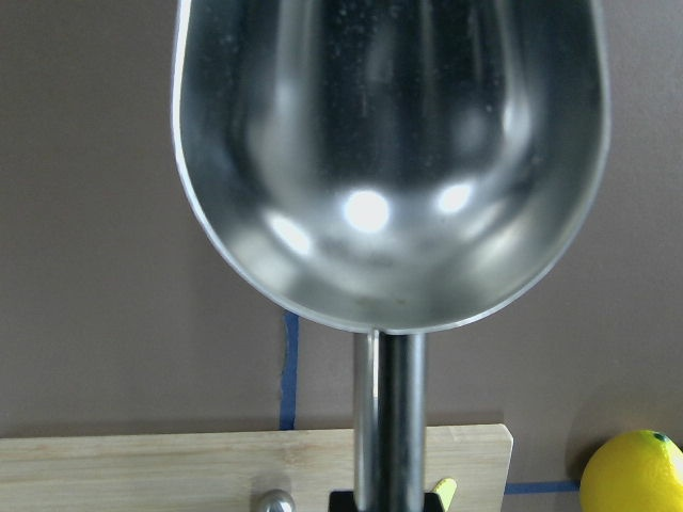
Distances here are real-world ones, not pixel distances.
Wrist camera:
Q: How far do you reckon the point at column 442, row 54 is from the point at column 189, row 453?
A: The real-world distance between the point at column 442, row 54 and the point at column 189, row 453 is approximately 27.3cm.
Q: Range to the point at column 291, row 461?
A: The depth of the point at column 291, row 461 is 31.4cm.
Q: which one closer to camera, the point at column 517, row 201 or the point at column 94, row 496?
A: Between the point at column 94, row 496 and the point at column 517, row 201, the nearer to the camera turns out to be the point at column 517, row 201.
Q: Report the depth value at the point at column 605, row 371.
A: The point at column 605, row 371 appears at a camera distance of 33.7cm.
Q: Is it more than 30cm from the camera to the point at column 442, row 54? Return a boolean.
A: false
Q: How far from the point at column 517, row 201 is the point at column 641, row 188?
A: The distance of the point at column 641, row 188 from the point at column 517, row 201 is about 20.8cm.
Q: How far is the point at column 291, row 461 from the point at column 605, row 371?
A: As the crow flies, the point at column 291, row 461 to the point at column 605, row 371 is 22.0cm.
